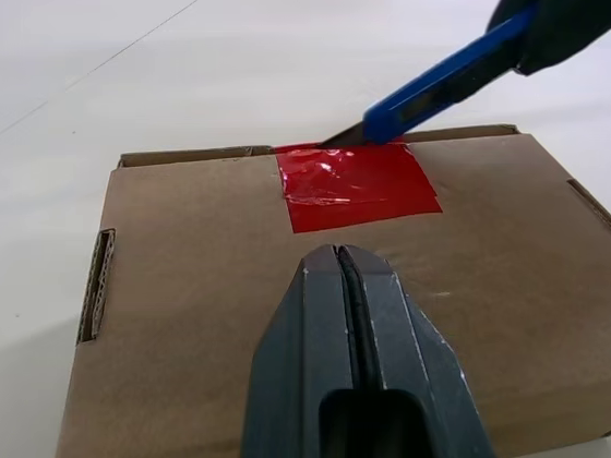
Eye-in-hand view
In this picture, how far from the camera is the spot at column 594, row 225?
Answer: Its depth is about 129 mm.
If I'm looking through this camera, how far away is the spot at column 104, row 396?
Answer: Around 89 mm.
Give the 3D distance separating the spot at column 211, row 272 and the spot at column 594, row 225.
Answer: Best guess: 114 mm.
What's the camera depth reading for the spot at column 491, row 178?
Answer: Somewhere near 143 mm.
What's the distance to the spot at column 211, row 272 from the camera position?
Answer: It's roughly 112 mm from the lens.
